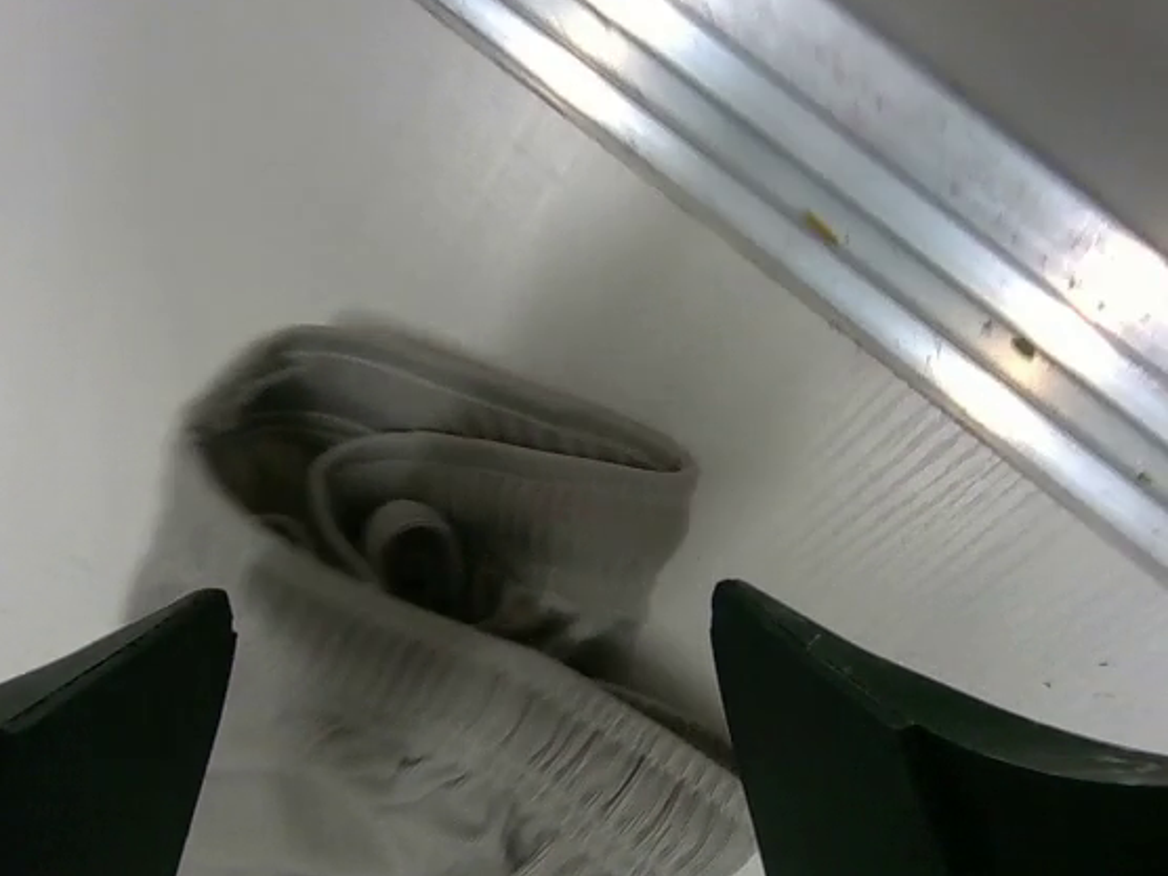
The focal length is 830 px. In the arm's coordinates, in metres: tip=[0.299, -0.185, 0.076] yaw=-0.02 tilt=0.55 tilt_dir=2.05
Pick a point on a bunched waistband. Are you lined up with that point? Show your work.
Bunched waistband: pixel (452, 511)
Spot straight below the gripper: (525, 517)
Gap right in the image ≈ -0.017 m
Gap up in the image ≈ -0.001 m
Image right, in the arm's axes = (cos(yaw), sin(yaw)) = (cos(-0.02), sin(-0.02)) = (1.000, -0.020)
Image up, in the arm's axes = (-sin(yaw), cos(yaw)) = (0.020, 1.000)
Move = gap right × image right + gap up × image up = -0.017 × (1.000, -0.020) + (-0.001) × (0.020, 1.000) = (-0.017, -0.001) m
New position = tip + move = (0.299, -0.185) + (-0.017, -0.001) = (0.282, -0.186) m
Length of the move = √((-0.017)² + (-0.001)²) = 0.017 m
Lined up (within 0.02 m)? 0.017 < 0.02, so yes
